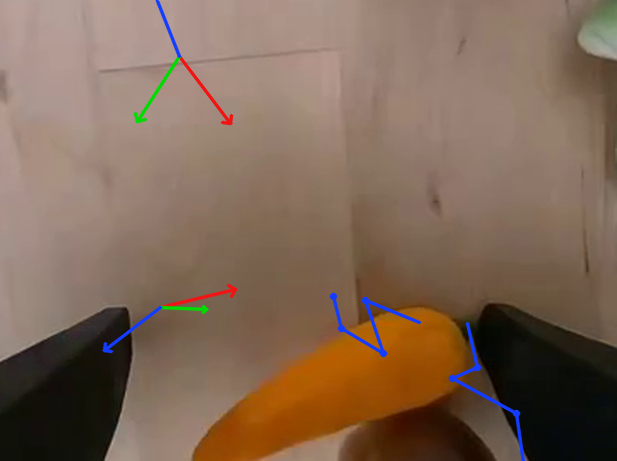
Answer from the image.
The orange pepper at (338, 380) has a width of 1.3 centimetres.
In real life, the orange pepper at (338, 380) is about 4.6 centimetres long.
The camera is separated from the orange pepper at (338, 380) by 9.0 centimetres.
